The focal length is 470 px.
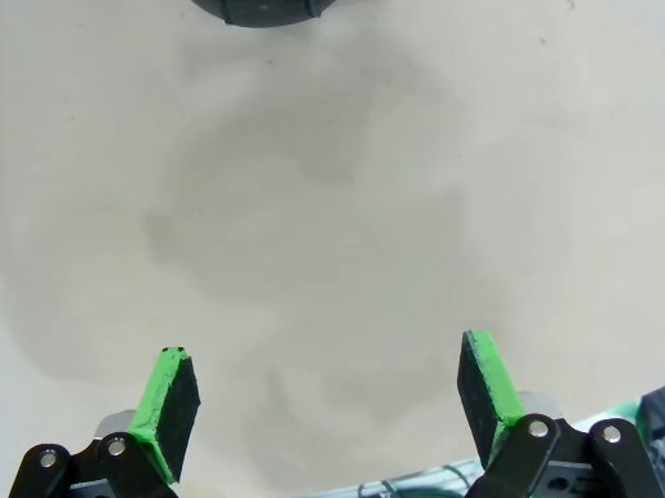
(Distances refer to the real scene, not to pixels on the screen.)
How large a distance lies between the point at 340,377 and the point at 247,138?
0.149 m

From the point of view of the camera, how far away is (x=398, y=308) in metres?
0.253

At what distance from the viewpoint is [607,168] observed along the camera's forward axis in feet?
0.732

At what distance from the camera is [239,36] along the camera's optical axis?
0.187 m

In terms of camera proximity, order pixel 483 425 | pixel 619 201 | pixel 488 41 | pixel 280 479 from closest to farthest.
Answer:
pixel 483 425
pixel 488 41
pixel 619 201
pixel 280 479

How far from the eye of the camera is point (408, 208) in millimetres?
227

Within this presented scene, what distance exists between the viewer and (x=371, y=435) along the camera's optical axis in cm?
29.6

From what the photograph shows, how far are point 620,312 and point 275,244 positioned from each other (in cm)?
22.6

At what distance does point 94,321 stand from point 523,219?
246 mm

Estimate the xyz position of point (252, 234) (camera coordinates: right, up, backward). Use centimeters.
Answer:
(-3.9, 0.7, -22.8)

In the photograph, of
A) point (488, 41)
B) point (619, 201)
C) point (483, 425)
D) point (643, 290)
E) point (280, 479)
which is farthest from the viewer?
point (280, 479)

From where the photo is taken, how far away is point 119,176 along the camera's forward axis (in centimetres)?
21.0

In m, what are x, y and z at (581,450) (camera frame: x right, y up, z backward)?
(0.053, -0.043, -0.083)

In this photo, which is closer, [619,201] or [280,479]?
[619,201]

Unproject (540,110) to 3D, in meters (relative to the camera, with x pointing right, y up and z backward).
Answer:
(0.103, 0.068, -0.208)

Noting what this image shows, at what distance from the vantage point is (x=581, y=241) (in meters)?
0.242

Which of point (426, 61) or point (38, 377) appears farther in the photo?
point (38, 377)

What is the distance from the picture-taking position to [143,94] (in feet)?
0.637

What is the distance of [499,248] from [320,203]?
0.099 meters

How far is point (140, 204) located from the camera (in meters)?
0.217

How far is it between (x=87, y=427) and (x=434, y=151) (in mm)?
290

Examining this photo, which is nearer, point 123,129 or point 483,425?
point 483,425

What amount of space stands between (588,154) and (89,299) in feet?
0.932
